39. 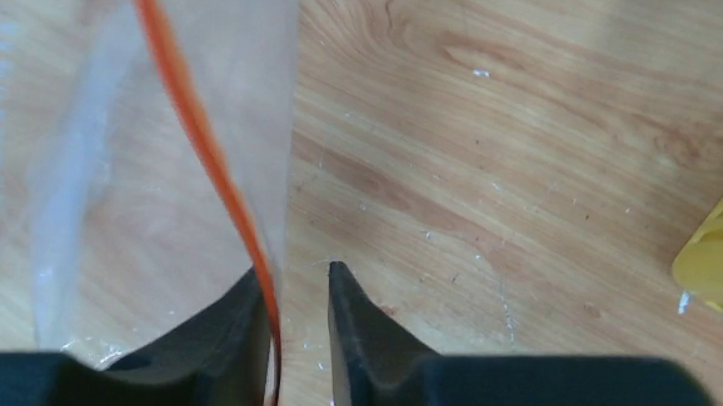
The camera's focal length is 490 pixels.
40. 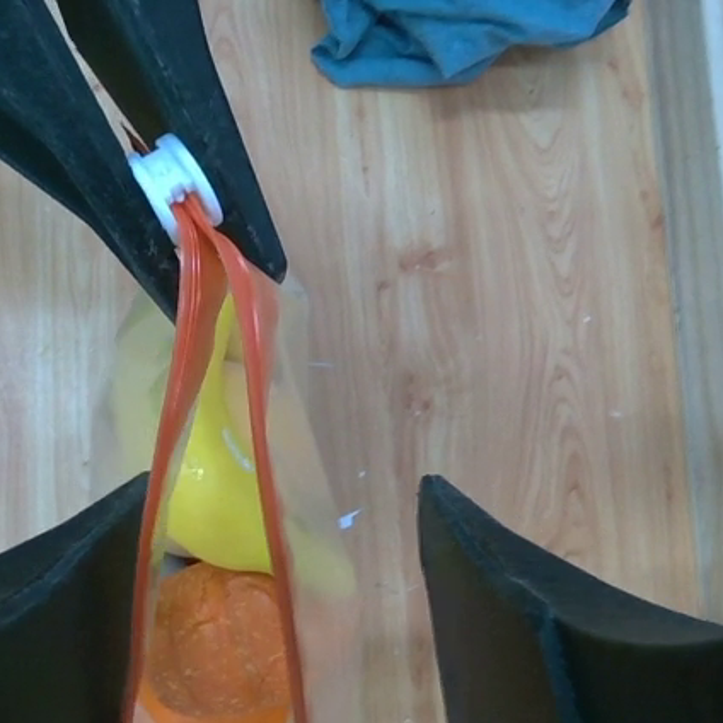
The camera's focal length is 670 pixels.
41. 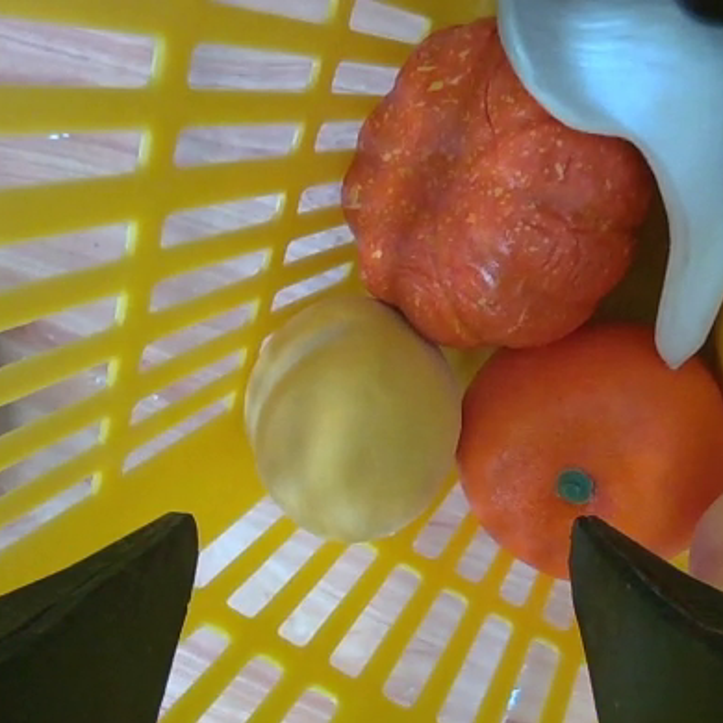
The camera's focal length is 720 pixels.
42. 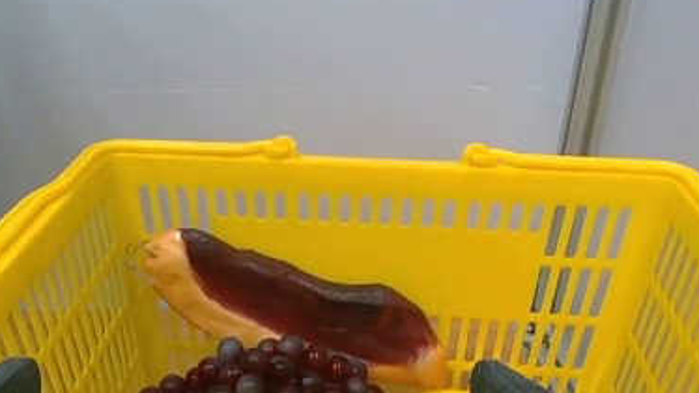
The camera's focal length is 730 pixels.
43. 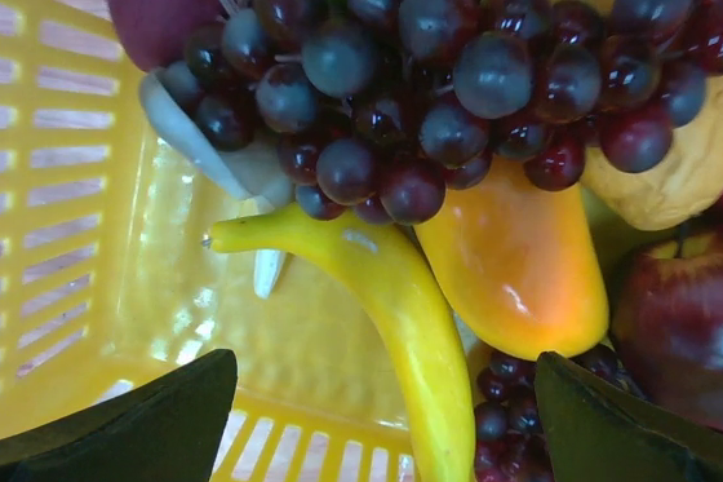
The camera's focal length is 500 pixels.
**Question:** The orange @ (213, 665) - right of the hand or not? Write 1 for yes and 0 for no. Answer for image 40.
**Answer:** 0

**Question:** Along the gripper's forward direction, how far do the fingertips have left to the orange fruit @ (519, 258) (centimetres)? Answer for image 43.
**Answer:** I'd say 4.9 centimeters.

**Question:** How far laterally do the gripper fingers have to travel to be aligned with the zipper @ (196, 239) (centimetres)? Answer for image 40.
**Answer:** 1.3 centimeters left, roughly.

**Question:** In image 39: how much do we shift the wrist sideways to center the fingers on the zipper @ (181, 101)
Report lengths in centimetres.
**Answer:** 8.3 centimeters left.

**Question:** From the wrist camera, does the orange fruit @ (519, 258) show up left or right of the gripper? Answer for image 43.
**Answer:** Right!

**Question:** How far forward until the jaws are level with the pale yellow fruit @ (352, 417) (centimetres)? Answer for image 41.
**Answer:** The pale yellow fruit @ (352, 417): 3.8 centimeters.

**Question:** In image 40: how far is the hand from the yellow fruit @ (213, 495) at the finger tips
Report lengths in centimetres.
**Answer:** The yellow fruit @ (213, 495) is 4.1 centimeters away.

